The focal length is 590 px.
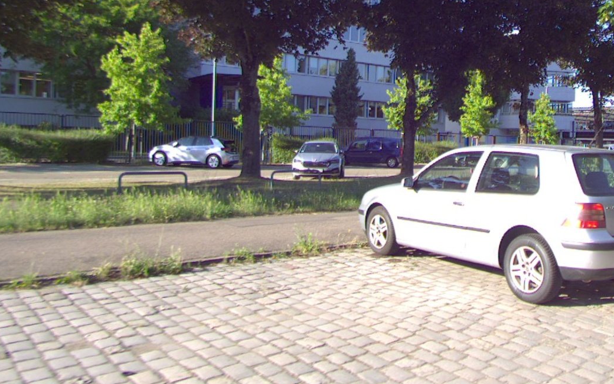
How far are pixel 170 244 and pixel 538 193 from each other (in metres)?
4.40

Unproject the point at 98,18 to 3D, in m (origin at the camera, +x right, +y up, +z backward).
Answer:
(-12.34, 10.11, -36.94)

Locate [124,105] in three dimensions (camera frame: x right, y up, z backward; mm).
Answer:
(-8862, 4178, -30561)

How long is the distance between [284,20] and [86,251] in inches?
426

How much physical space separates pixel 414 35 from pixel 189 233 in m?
14.3

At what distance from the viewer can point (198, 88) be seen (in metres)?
49.7

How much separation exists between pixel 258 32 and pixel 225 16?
2.18 m

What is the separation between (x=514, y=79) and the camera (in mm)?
23986

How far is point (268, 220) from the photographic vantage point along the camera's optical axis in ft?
31.0

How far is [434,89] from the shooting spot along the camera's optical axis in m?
19.6

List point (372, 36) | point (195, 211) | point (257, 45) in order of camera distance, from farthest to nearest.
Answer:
point (372, 36)
point (257, 45)
point (195, 211)

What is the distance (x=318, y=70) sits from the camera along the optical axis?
5606 cm

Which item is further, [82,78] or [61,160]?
[82,78]

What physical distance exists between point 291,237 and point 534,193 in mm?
3691

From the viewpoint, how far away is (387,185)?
25.0 ft

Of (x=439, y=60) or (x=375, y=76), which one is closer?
(x=439, y=60)

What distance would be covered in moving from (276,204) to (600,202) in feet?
22.7

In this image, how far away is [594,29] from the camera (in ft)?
89.7

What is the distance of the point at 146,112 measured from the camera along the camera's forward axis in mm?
31017

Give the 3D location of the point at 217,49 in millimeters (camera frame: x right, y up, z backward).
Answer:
(-2817, 4412, -19262)

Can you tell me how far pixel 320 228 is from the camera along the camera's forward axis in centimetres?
874

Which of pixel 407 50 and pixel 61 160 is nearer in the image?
pixel 407 50

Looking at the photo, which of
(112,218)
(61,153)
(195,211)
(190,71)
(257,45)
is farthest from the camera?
(190,71)
